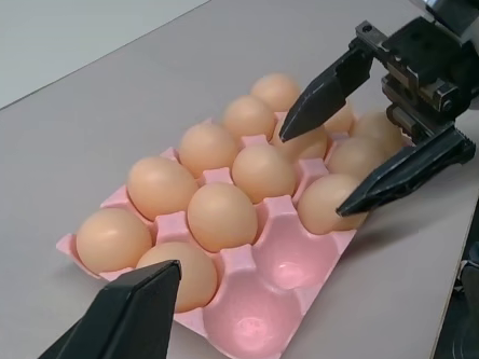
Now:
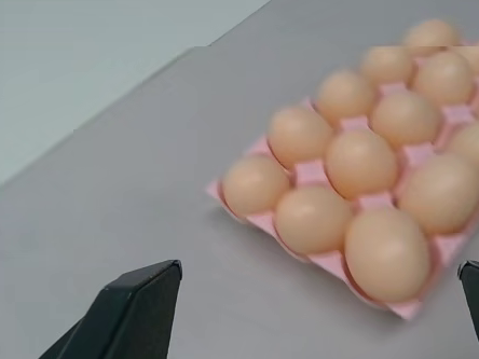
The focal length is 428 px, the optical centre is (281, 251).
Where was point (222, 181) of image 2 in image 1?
[75, 235]
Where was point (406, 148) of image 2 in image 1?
[266, 200]
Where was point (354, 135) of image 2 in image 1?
[216, 186]
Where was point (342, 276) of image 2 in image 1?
[203, 333]
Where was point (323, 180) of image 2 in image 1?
[185, 234]
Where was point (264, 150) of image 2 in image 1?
[124, 201]
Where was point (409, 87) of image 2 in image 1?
[269, 141]
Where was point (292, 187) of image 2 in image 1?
[154, 241]
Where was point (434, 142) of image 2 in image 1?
[292, 195]
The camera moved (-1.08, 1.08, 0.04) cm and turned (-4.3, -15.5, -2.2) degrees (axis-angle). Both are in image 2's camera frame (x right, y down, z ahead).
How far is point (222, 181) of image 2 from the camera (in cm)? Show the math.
In image 1: (75, 235)
Lens distortion: small
Corrected for the turn = (75, 235) rotated by (4.3, 15.5, 2.2) degrees = (204, 200)
Parallax in y = 200 - 181 = 19 px
Pixels from centre = 200 - 251 = -51 px
Depth = (focal length * move down - pixels from centre * move ahead) / parallax = (428 * 1.08 - (-51) * 0.04) / 19 = (462.24 - (-2.04)) / 19 = 464.28 / 19 = 24.4 cm
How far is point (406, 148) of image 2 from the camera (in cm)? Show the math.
In image 1: (266, 200)
Lens distortion: small
Corrected for the turn = (266, 200) rotated by (4.3, 15.5, 2.2) degrees = (387, 167)
Parallax in x = 387 - 406 = -19 px
Pixels from centre = 387 - 281 = 106 px
Depth = (focal length * move right - pixels from centre * move ahead) / parallax = (428 * (-1.08) - 106 * 0.04) / (-19) = (-462.24 - 4.24) / (-19) = -466.48 / (-19) = 24.6 cm
